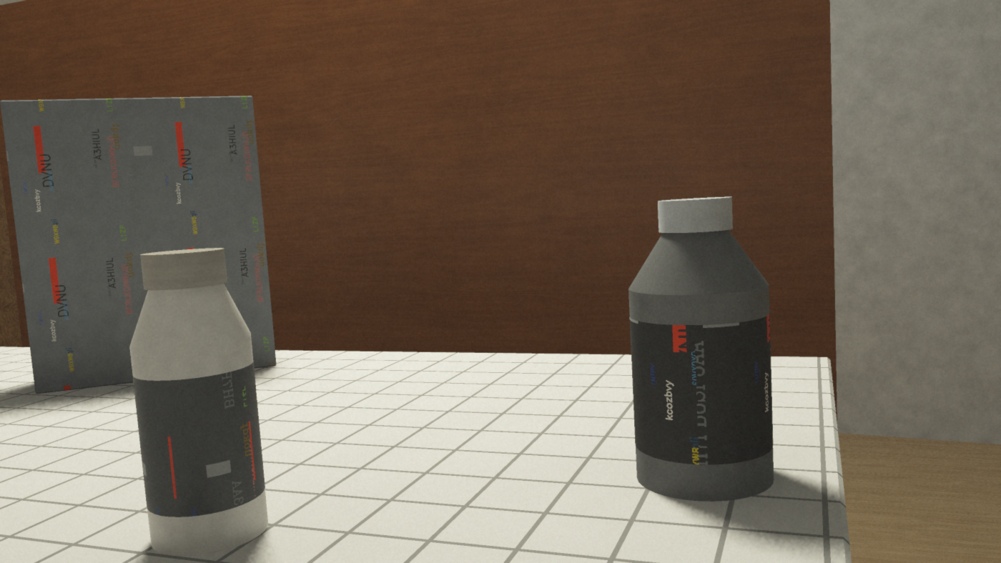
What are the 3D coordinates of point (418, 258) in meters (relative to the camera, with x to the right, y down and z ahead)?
(-0.097, -0.027, 0.979)

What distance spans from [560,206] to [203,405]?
25.44 inches

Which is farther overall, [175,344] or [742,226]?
[742,226]

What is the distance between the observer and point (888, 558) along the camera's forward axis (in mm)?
2066

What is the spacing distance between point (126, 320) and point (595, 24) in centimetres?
54.7

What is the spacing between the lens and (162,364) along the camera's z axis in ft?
0.978

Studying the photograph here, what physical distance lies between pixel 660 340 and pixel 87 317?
469 mm

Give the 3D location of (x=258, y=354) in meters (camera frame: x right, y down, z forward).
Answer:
(-0.192, 0.058, 0.657)

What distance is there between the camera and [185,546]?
0.305 meters

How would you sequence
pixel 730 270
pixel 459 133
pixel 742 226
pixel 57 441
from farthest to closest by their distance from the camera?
pixel 459 133, pixel 742 226, pixel 57 441, pixel 730 270

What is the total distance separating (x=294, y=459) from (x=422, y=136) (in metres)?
0.601

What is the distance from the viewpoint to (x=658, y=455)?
0.337m

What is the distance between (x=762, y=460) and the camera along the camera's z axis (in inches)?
13.11

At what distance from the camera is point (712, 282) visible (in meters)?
0.321

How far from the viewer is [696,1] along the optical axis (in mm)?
836

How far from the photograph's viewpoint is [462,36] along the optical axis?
92.7 cm

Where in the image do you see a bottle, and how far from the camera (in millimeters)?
(701,359), 322 millimeters

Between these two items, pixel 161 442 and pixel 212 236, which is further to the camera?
pixel 212 236
